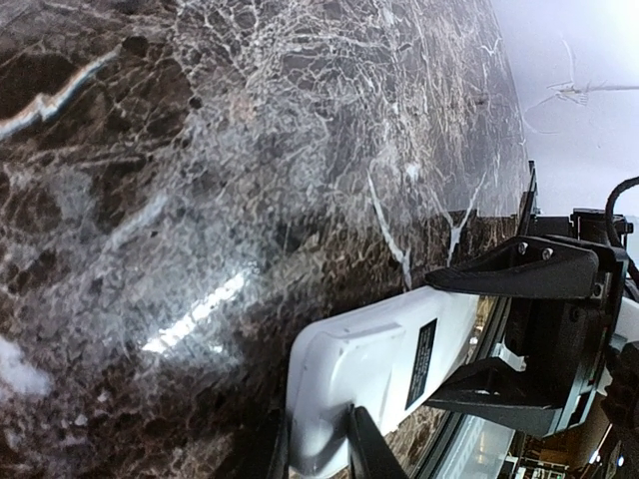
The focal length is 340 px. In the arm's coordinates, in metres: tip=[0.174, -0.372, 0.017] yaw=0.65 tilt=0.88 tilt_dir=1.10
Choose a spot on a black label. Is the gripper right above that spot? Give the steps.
Black label: pixel (426, 333)
Where the gripper would land: (319, 422)
Error right in the picture ≈ 0.052 m
Error up in the picture ≈ 0.014 m
Picture right, in the arm's axes = (cos(yaw), sin(yaw)) = (cos(0.65), sin(0.65)) = (0.796, 0.605)
Picture up, in the arm's axes = (-sin(yaw), cos(yaw)) = (-0.605, 0.796)
Move = error right × picture right + error up × picture up = 0.052 × (0.796, 0.605) + 0.014 × (-0.605, 0.796) = (0.033, 0.043) m
New position = tip + move = (0.174, -0.372) + (0.033, 0.043) = (0.207, -0.329) m
Length of the move = √(0.033² + 0.043²) = 0.054 m
Lined up (within 0.02 m)? 0.054 ≥ 0.02, so no
